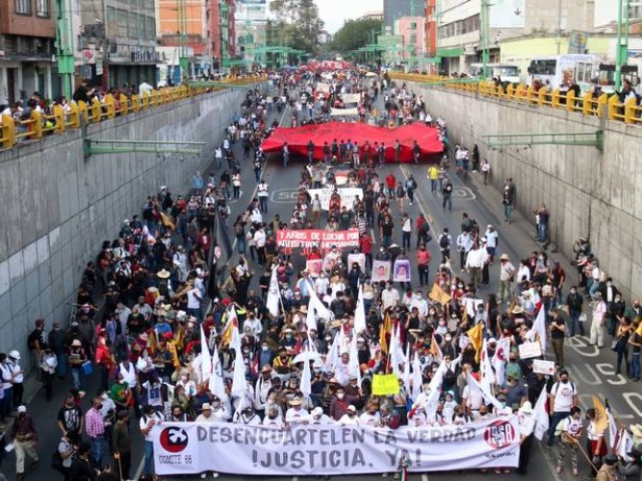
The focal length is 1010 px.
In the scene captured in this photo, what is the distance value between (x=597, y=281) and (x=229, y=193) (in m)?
21.6

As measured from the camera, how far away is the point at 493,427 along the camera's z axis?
16.6 m

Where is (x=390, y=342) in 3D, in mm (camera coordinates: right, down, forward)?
(1457, 2155, 21172)

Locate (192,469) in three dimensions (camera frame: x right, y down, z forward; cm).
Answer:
(-212, 380, 1671)

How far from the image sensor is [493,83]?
52272 mm

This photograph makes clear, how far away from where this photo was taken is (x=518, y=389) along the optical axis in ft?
58.8

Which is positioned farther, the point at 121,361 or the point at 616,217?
the point at 616,217

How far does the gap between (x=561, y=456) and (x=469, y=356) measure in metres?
3.31

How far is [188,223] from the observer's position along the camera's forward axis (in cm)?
3418

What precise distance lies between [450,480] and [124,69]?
6263cm

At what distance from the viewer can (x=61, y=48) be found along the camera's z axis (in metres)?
34.0

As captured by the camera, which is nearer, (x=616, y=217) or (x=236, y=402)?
(x=236, y=402)

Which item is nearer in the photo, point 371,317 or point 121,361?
point 121,361

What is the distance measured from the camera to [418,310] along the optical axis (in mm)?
22772

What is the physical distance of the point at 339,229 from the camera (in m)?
33.9

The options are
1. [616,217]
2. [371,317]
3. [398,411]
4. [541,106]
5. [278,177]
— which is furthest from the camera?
[278,177]

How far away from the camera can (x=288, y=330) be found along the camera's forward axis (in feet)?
68.5

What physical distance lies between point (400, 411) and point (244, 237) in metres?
17.0

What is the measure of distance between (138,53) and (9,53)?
28.3 m

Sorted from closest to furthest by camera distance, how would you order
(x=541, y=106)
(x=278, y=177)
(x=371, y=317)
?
1. (x=371, y=317)
2. (x=541, y=106)
3. (x=278, y=177)

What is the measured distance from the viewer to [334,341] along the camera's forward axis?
20.1 m

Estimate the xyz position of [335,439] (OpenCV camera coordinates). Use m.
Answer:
(0.24, 3.27, 16.56)

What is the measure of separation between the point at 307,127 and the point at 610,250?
96.3 ft
